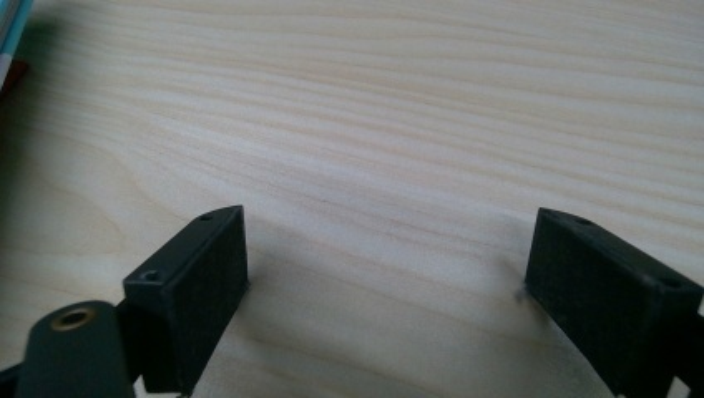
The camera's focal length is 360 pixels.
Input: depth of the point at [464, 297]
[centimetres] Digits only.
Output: 9.9
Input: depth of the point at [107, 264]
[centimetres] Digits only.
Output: 10.4
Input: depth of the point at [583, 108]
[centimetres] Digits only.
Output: 13.4
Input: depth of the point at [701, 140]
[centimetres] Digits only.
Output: 12.6
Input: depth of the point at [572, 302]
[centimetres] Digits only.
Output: 7.4
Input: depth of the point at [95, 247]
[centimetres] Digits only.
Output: 10.7
